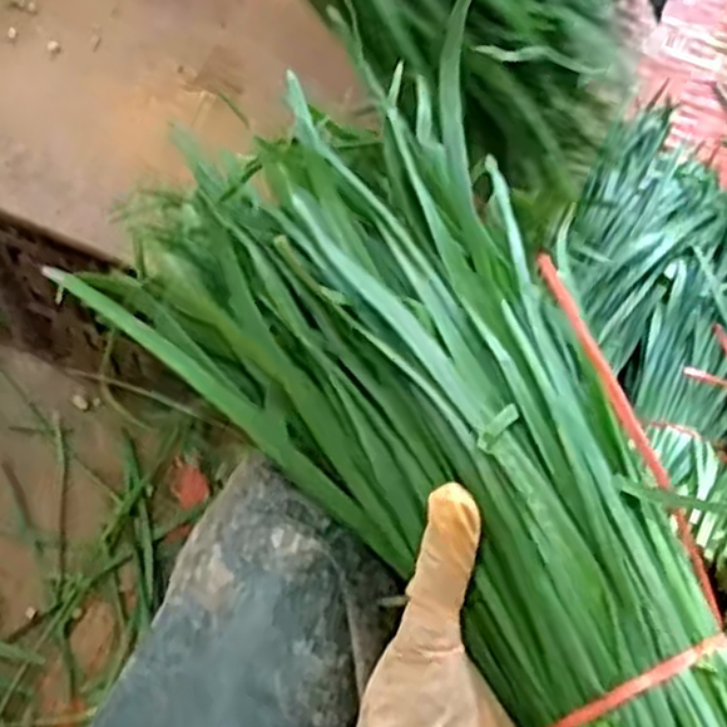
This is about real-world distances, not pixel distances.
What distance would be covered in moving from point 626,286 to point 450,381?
53.8 cm

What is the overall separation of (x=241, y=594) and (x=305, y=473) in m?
0.058

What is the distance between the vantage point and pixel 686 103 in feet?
3.563

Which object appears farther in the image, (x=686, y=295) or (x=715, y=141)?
(x=715, y=141)

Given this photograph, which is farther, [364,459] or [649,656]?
[364,459]

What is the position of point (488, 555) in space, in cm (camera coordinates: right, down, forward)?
(4.7, 7.2, 37.6)

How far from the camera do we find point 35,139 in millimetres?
698

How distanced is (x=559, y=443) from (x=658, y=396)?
19.75 inches

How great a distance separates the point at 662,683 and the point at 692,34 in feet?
3.260

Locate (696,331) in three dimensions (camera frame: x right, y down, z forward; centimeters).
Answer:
(30.1, -3.0, 88.2)

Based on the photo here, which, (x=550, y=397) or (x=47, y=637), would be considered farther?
(x=47, y=637)

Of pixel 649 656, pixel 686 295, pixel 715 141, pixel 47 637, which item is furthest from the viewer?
pixel 715 141

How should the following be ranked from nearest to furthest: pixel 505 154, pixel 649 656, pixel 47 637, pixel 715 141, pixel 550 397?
pixel 649 656 → pixel 550 397 → pixel 505 154 → pixel 47 637 → pixel 715 141

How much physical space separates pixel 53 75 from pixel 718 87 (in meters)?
0.769

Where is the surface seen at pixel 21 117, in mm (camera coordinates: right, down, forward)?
(-258, -186, 706)

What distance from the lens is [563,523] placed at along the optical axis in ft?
1.223

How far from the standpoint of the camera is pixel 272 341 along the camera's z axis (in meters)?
0.431

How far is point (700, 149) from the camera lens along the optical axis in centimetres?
105.2

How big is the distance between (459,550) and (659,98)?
78.7 centimetres

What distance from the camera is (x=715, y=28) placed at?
115.9 cm

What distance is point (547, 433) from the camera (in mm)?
388

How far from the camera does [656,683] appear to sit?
1.163 feet

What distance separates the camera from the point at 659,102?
1.011m
